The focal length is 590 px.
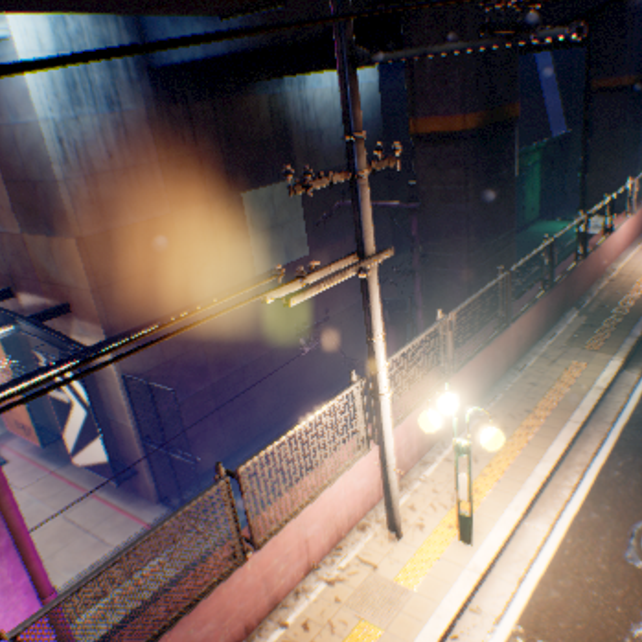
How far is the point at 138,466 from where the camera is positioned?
1953 centimetres

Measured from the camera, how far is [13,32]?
48.7 feet

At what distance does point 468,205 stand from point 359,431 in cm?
725

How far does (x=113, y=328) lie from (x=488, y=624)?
1396 cm

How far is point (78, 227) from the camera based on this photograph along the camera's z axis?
54.4 feet

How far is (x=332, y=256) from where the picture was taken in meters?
25.1

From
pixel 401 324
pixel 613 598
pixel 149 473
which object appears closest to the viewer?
pixel 613 598

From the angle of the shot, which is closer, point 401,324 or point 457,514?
point 457,514

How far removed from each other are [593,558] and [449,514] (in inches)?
79.6

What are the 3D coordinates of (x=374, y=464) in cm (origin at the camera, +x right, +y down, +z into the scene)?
(83, 218, 872)

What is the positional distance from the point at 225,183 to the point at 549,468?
581 inches

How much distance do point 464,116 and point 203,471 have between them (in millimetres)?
14748

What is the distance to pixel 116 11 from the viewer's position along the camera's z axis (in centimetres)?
1278

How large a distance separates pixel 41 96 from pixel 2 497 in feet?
38.7

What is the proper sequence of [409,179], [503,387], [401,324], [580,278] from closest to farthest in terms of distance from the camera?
[503,387] < [401,324] < [580,278] < [409,179]

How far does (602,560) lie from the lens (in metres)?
7.54

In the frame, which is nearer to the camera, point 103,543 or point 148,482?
point 103,543

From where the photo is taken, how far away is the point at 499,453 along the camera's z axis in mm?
9743

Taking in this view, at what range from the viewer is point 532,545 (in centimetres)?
796

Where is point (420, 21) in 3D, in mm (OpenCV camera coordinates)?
(2132, -6250, 12646)

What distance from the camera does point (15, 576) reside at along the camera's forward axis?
21.3ft

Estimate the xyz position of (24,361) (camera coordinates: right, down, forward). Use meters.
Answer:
(-10.79, 1.56, 22.27)

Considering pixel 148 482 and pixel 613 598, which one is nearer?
pixel 613 598
